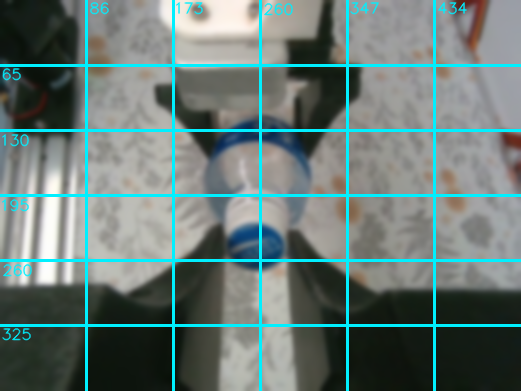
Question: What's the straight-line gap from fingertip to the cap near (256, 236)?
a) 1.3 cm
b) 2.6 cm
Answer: a

